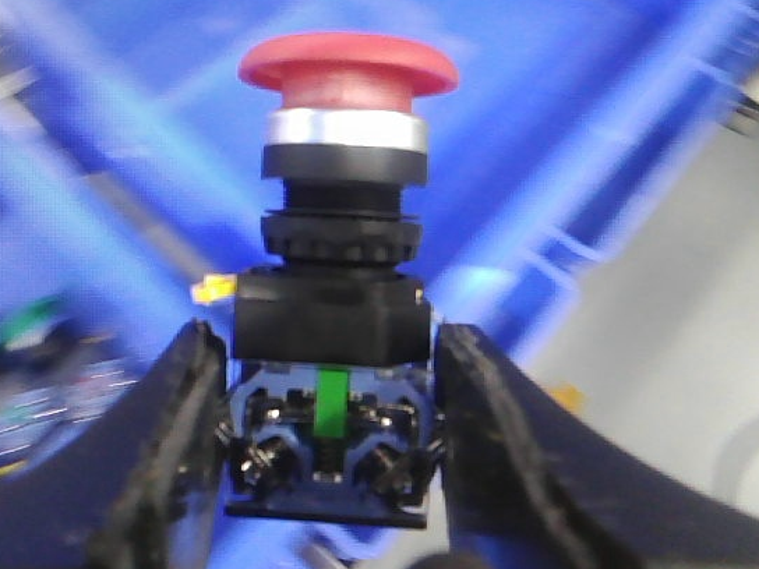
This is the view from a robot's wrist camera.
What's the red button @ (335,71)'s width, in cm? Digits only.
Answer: 1.1
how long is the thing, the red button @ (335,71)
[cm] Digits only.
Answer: 3.6
